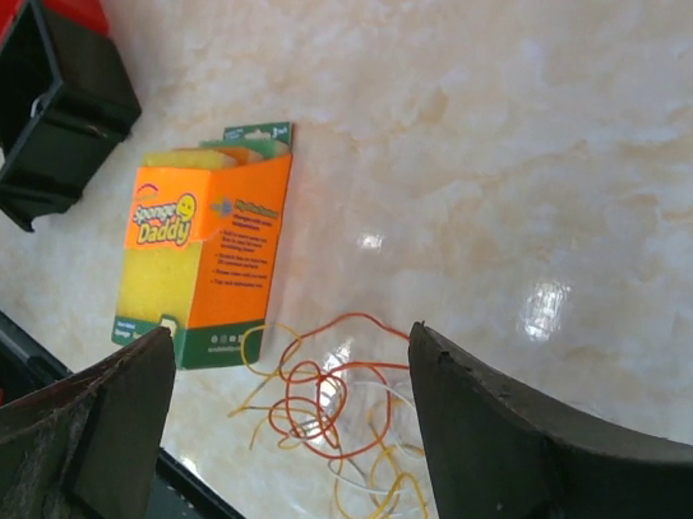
**In 3D, how far are the fingertips from the light Sponge Daddy box located at <208, 259>?**
144 millimetres.

